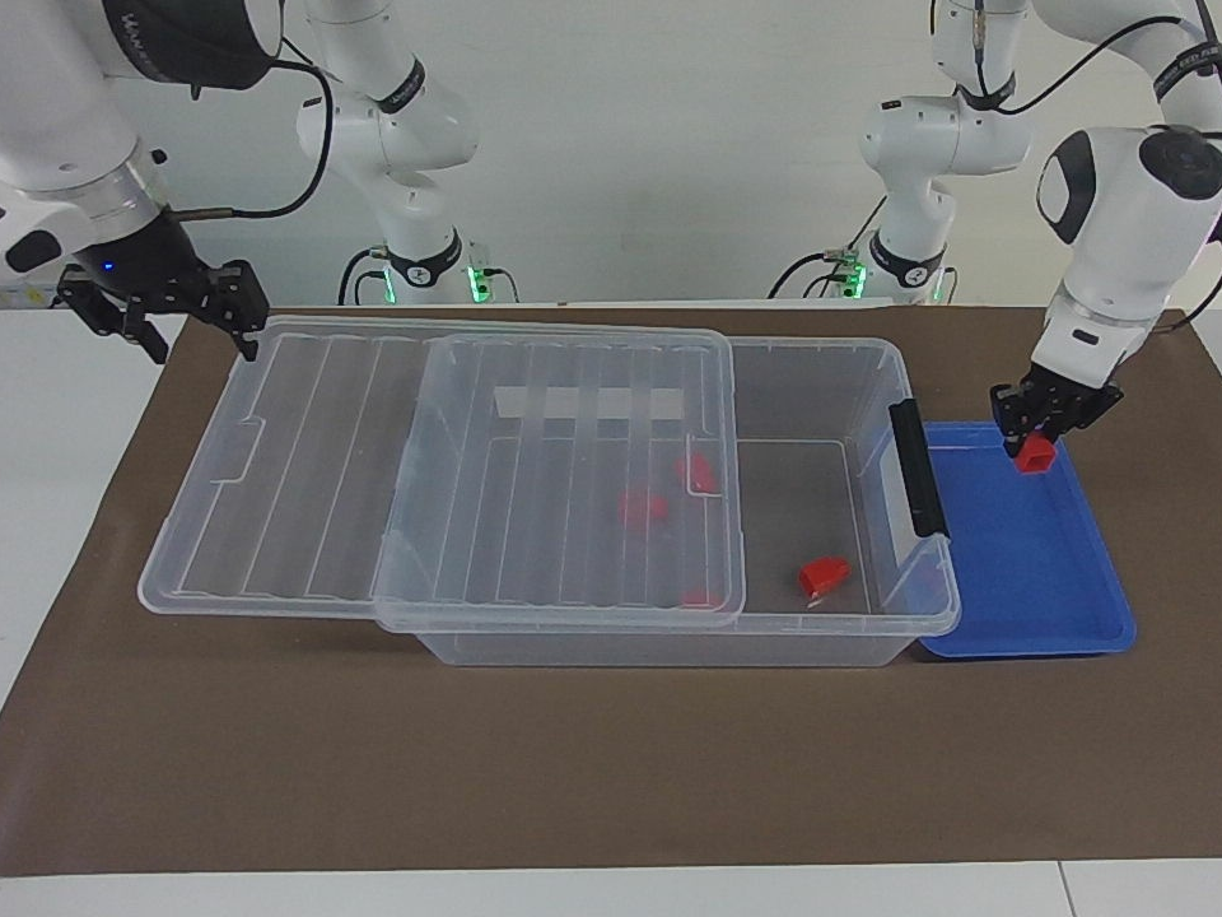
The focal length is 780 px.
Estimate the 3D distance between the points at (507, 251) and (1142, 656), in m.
1.572
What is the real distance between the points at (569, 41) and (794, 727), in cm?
132.4
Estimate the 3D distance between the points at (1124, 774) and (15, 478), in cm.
140.8
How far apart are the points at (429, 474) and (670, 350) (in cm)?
32.3
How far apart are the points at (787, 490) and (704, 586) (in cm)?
31.5
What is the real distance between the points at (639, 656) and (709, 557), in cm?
19.3
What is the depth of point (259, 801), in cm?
81.3
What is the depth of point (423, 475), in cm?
84.6
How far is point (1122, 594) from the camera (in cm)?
95.3
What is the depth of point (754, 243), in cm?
193.7
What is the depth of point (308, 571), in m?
0.761
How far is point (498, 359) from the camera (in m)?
0.940
